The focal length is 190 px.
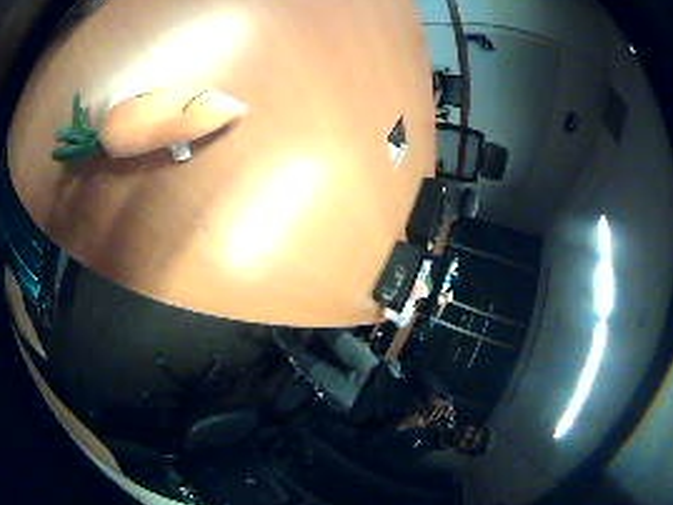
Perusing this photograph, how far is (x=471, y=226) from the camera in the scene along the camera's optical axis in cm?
394.6

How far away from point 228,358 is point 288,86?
6.102 feet

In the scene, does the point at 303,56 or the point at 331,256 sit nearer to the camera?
the point at 303,56

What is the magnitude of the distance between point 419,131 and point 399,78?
13.58 inches

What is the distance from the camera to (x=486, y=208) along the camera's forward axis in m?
3.312

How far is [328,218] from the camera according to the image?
1.428 feet

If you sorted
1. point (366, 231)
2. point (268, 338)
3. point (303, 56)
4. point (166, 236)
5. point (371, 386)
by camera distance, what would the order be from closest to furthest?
point (166, 236), point (303, 56), point (366, 231), point (371, 386), point (268, 338)

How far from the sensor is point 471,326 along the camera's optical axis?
12.122 feet

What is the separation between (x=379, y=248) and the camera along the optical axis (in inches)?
30.26

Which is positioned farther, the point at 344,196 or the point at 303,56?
the point at 344,196

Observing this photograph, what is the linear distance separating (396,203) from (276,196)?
61.1cm

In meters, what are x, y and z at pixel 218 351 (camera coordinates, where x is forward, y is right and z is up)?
(1.246, -0.926, -0.833)

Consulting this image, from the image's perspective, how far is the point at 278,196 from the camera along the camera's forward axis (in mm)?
300

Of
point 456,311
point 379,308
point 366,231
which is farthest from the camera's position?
point 456,311

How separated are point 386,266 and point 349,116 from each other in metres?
0.700

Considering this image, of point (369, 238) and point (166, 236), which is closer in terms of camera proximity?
point (166, 236)

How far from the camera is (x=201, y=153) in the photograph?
17.5 cm

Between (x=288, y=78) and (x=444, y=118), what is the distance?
1.625 meters

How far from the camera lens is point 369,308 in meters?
0.948

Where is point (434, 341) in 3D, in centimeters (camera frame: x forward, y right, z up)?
(443.3, 258.8, -245.4)

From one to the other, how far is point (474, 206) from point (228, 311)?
2.213 metres

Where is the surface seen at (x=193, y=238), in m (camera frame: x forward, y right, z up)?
(0.210, -0.193, 0.012)

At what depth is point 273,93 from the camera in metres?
0.208
